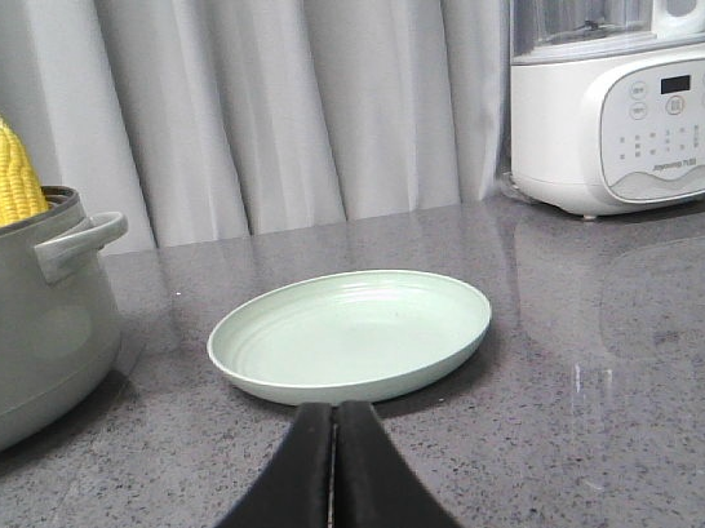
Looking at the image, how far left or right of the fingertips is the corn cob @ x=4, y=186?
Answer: Left: 22.6 cm
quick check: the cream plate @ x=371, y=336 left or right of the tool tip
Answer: Right
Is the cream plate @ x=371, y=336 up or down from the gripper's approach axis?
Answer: Down
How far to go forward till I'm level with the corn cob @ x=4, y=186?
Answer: Approximately 34.6 cm
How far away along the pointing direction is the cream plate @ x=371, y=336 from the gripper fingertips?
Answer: Approximately 32.8 cm
